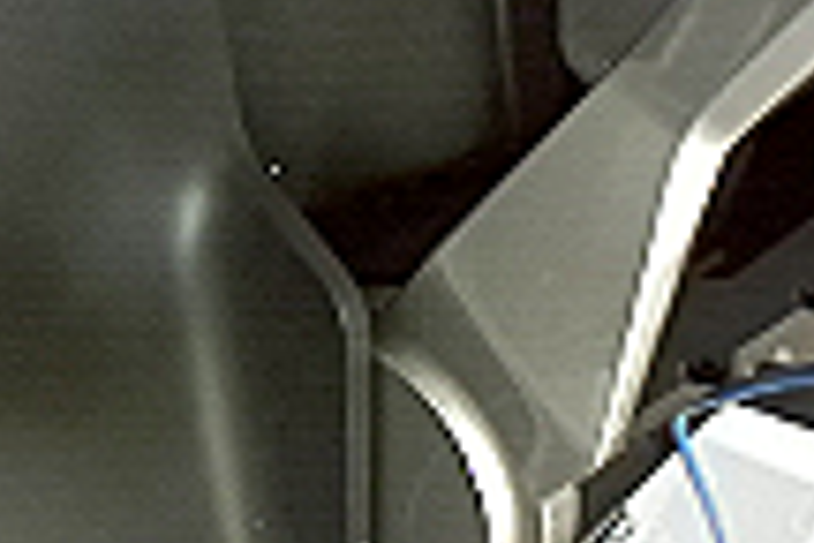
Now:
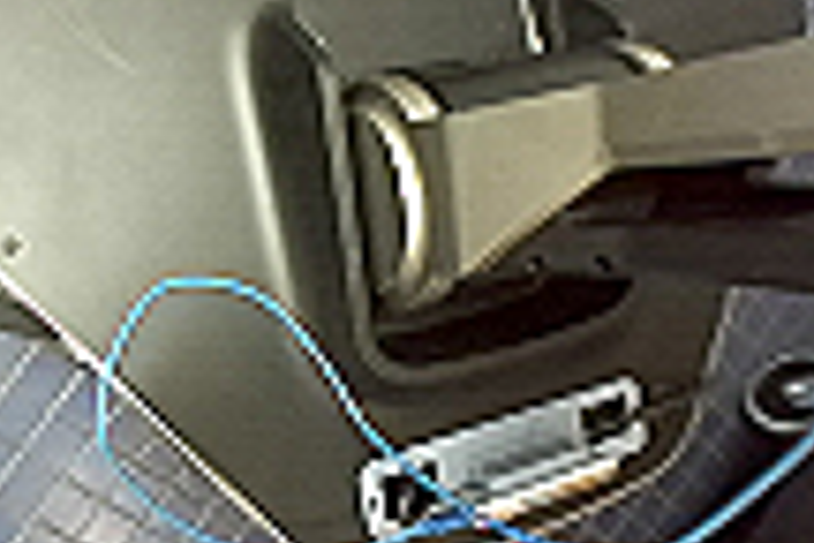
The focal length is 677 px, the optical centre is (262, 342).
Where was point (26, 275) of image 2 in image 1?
out of view
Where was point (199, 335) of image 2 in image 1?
out of view
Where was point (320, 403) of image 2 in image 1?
out of view
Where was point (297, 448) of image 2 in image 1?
out of view
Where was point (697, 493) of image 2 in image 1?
hidden
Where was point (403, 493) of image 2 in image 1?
out of view
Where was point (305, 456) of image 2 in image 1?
out of view
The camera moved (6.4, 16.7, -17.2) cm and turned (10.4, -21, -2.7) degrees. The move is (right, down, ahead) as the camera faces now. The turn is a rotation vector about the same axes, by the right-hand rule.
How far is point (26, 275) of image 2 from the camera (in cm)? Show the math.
Match in image 1: out of view, so can't triangulate
Estimated depth ≈ 35.3 cm
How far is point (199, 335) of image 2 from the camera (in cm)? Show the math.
Match in image 1: out of view, so can't triangulate
Estimated depth ≈ 37.9 cm
